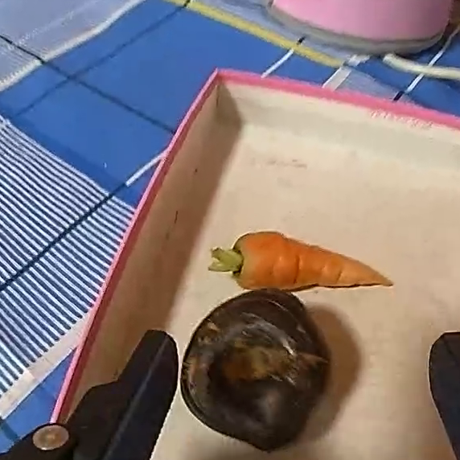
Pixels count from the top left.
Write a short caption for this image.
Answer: Carrot and dark round object in a box
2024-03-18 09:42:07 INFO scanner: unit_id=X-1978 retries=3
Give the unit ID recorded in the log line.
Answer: X-1978
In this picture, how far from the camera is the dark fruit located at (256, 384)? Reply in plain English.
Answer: It's roughly 13.9 cm from the lens.
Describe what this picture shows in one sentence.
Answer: A black gripper is over a shallow pink-rimmed box holding an orange carrot and a round, dark brownish object, on a blue and white patterned cloth.
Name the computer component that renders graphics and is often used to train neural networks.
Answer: The GPU
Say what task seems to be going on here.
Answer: Picking up an item from a box
